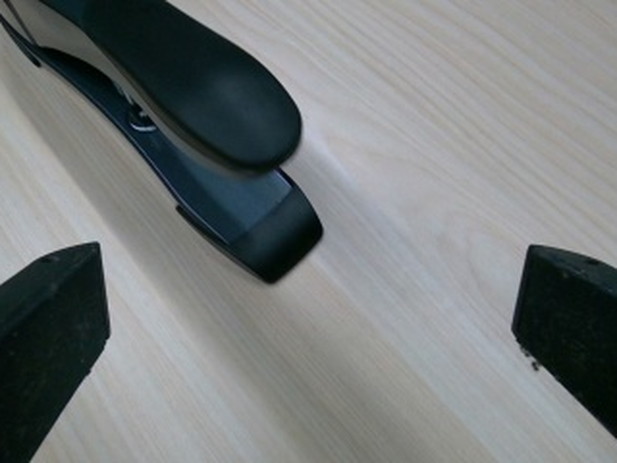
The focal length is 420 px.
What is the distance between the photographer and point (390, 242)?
211mm

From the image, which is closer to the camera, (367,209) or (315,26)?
(367,209)

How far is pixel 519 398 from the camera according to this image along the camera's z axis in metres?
0.191

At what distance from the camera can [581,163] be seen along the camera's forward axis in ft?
0.759

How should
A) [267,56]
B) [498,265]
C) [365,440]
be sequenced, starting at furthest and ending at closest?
[267,56] > [498,265] > [365,440]

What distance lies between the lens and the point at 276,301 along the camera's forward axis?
198 mm

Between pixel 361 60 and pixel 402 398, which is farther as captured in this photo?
pixel 361 60

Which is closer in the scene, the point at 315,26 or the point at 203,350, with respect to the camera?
the point at 203,350

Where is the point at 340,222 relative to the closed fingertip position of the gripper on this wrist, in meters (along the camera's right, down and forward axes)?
(0.016, -0.011, 0.100)

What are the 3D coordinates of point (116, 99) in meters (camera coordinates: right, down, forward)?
(-0.101, -0.070, 0.212)

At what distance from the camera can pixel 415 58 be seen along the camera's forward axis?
24.9 centimetres

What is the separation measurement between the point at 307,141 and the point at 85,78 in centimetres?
12.5

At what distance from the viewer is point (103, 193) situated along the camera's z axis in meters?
0.211

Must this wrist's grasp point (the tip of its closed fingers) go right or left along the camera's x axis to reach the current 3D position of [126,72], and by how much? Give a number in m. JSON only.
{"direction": "left", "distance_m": 0.057}

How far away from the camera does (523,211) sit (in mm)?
221

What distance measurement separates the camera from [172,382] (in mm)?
184

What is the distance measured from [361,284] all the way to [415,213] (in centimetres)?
4.7

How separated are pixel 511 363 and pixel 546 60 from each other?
17.5cm

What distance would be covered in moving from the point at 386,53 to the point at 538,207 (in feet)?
0.393

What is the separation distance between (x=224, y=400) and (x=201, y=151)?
11.6 cm

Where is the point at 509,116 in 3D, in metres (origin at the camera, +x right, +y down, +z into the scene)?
(0.110, -0.063, 0.239)

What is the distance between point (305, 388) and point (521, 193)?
0.480 ft

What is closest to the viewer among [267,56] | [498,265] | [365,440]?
[365,440]

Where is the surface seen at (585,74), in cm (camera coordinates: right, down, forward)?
(15.7, -8.9, 25.1)

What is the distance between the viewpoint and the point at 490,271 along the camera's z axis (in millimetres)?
209

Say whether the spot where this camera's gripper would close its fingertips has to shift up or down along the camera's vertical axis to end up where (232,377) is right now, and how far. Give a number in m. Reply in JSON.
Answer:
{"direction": "down", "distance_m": 0.059}

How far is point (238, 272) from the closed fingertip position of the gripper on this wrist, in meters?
0.096
